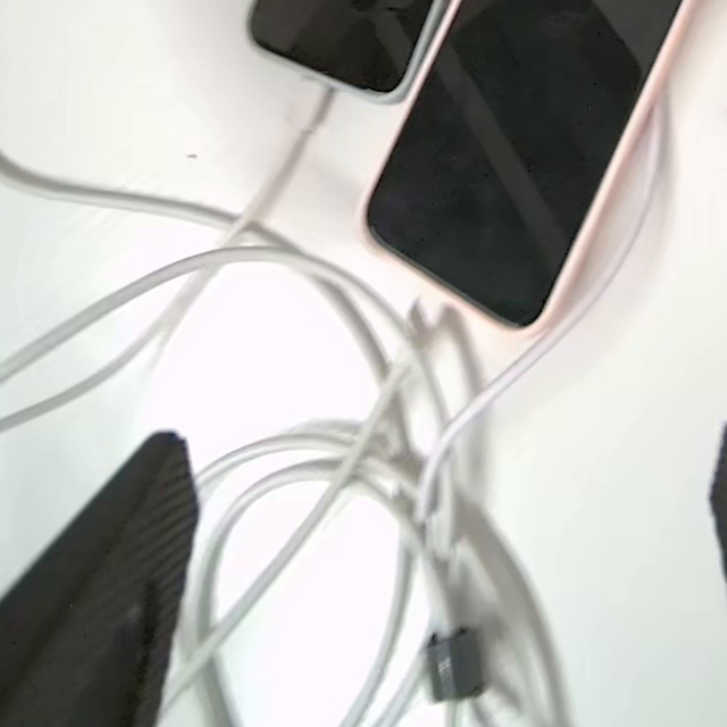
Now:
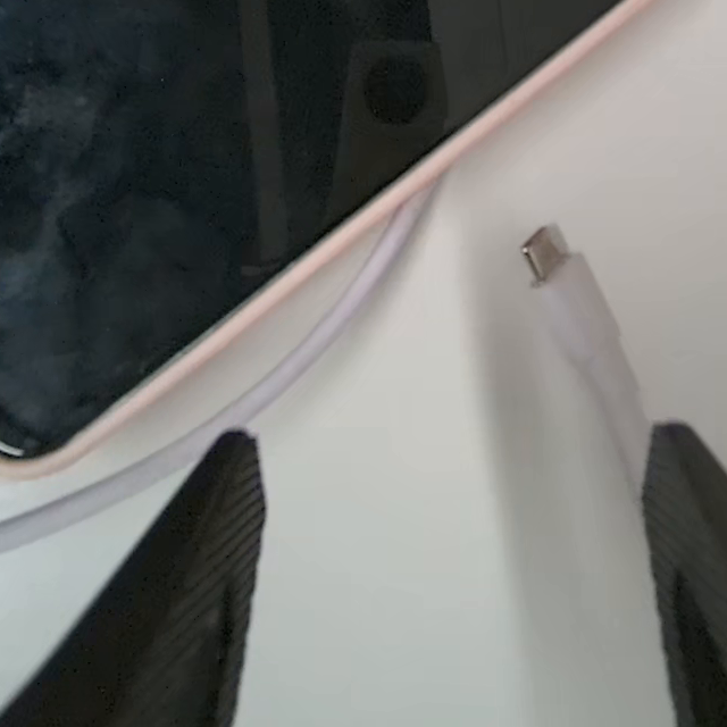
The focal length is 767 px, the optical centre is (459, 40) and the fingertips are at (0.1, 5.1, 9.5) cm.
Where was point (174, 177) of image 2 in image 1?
[531, 158]
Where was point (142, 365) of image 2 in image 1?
[562, 253]
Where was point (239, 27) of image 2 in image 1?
[528, 77]
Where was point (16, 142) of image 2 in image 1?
[457, 180]
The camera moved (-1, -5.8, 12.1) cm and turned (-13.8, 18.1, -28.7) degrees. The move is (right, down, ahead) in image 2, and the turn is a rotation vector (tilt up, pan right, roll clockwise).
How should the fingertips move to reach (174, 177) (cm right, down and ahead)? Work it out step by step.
Match in image 1: (531, 158)
Lens distortion: small
With the camera's turn undone = (531, 158) rotated by (13.8, -18.1, 28.7) degrees = (274, -62)
Parallax in y = -62 - 177 = -239 px
Pixels from centre = -62 - 40 = -102 px
Depth = (focal length × move down - pixels from centre × move ahead) / parallax = (767 × (-5.8) - (-102) × 12.1) / (-239) = (-4448.6 - (-1234.2)) / (-239) = -3214.4 / (-239) = 13.4 cm
Right of the camera = (x - centre x) × depth / focal length = (174 - 459) × 13.4 / 767 = -5.0 cm
Down from the camera = (y - centre y) × depth / focal length = (177 - 40) × 13.4 / 767 = 2.4 cm
Offset = (right, down, depth) - fingertips = (-5.0, 2.4, 13.4) - (0.1, 5.1, 9.5) = (-5.1, -2.7, 3.9) cm
If I closed now, would that point be between the fingertips? no
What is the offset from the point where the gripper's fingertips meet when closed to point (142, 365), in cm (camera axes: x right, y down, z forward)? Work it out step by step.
Match in image 1: (562, 253)
Lens distortion: small
With the camera's turn undone = (562, 253) rotated by (13.8, -18.1, 28.7) degrees = (258, 35)
Parallax in y = 35 - 365 = -330 px
Pixels from centre = 35 - 40 = -5 px
Depth = (focal length × move down - pixels from centre × move ahead) / parallax = (767 × (-5.8) - (-5) × 12.1) / (-330) = (-4448.6 - (-60.5)) / (-330) = -4388.1 / (-330) = 13.3 cm
Right of the camera ≈ -5.5 cm
Down from the camera ≈ 5.3 cm
Offset = (right, down, depth) - fingertips = (-5.5, 5.3, 13.3) - (0.1, 5.1, 9.5) = (-5.6, 0.2, 3.8) cm
If I closed now, would that point be between the fingertips? no
